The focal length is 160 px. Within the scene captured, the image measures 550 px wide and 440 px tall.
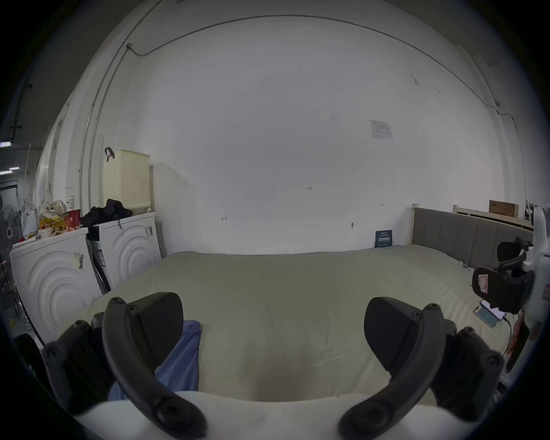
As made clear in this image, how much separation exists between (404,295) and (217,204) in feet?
4.161

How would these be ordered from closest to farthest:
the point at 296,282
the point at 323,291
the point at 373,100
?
the point at 323,291
the point at 296,282
the point at 373,100

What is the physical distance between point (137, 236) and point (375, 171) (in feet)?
6.050

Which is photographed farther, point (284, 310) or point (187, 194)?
point (187, 194)

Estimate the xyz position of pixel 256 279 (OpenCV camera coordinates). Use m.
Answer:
(-0.095, 0.294, 0.781)

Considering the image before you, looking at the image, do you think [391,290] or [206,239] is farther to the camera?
[206,239]

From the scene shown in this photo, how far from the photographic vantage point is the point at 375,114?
39.87 inches

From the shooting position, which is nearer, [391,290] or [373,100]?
[391,290]

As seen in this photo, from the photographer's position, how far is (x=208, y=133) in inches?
43.56

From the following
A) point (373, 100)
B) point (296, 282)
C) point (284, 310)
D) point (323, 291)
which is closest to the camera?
point (284, 310)

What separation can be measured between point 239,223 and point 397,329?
119.0 centimetres

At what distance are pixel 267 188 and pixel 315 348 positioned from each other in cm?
100.5

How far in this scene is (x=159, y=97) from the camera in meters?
1.054

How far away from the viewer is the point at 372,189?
1112mm

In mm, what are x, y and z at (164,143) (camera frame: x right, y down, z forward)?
(-991, -692, 1128)

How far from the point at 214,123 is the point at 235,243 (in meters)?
0.973

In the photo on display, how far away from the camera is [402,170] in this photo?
1.069 m

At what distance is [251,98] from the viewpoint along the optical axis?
3.446ft

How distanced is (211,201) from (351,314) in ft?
3.756

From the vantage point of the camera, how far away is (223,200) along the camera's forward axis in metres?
1.177

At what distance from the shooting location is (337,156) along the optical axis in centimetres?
109.3

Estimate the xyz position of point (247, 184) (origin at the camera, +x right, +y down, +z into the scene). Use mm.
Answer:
(-202, -262, 1153)

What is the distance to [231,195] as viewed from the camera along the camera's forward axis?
1169 mm
